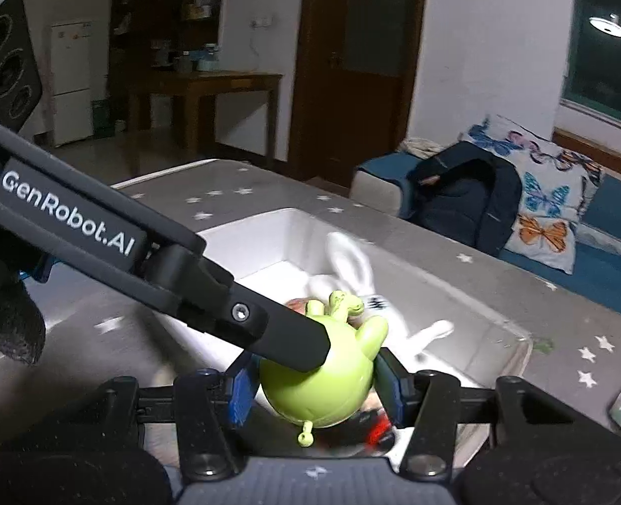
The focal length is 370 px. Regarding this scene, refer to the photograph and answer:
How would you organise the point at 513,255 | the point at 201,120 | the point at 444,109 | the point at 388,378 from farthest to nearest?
the point at 201,120 → the point at 444,109 → the point at 513,255 → the point at 388,378

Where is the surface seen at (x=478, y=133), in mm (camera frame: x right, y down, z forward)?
(764, -551, 1530)

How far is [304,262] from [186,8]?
3.451m

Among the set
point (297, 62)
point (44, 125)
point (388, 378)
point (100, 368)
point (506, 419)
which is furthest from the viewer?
point (44, 125)

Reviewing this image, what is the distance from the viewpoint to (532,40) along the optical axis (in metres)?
1.389

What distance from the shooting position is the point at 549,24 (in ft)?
4.238

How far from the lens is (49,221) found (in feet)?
0.209

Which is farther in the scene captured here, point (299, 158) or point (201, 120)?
point (201, 120)

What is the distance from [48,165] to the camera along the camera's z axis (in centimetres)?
6.2

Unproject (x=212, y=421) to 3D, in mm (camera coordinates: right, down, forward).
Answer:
(-20, 35, 69)

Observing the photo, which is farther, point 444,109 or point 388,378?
point 444,109

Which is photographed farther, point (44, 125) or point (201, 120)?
point (44, 125)

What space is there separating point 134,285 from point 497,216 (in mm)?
1250

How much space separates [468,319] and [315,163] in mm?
2532

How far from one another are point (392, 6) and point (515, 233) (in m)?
1.670

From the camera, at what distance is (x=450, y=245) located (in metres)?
0.531

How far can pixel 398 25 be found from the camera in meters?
2.002

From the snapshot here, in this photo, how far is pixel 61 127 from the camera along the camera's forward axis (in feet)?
10.910

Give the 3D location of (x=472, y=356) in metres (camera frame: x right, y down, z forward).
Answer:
(0.140, 0.089, 0.293)

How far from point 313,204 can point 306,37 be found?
6.596 feet

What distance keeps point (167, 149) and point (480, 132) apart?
2791mm

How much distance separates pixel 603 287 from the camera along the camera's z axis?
1.092 metres

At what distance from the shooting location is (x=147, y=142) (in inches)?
138.01
